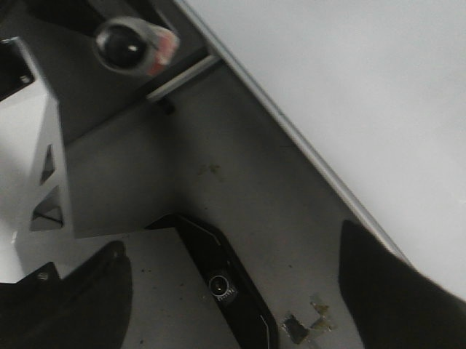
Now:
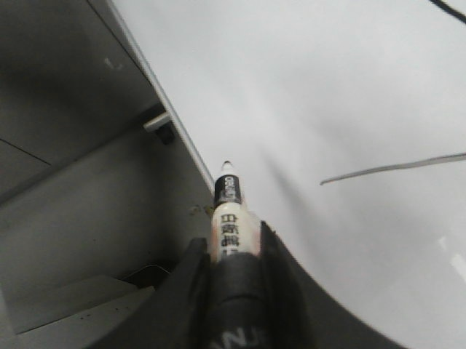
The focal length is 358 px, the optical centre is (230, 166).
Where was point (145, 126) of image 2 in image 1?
[149, 97]
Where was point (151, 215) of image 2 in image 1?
[160, 178]
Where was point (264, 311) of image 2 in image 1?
on the gripper
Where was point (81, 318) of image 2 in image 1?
[122, 238]
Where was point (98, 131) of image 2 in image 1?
[105, 102]
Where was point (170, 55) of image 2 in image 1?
out of view
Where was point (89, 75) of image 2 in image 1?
hidden
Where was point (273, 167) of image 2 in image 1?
[306, 30]
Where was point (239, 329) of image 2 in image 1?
on the gripper
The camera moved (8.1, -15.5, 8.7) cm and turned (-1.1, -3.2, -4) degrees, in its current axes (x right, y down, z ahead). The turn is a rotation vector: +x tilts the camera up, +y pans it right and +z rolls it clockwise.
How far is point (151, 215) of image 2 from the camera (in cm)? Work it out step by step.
In image 1: (160, 178)
Lens distortion: small
With the camera's turn undone = (160, 178) rotated by (1.1, 3.2, 4) degrees = (180, 167)
Shift in y = 167 - 215 = -48 px
Pixels from centre = 167 - 166 = 1 px
Depth = (focal length * move down - pixels from centre * move ahead) / shift = (358 * (-15.5) - 1 * 8.7) / (-48) = (-5549 - 8.7) / (-48) = -5557.7 / (-48) = 115.8 cm
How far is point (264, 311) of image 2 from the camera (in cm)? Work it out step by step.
In image 1: it moves with the camera, so can't triangulate
Depth ≈ 7.3 cm
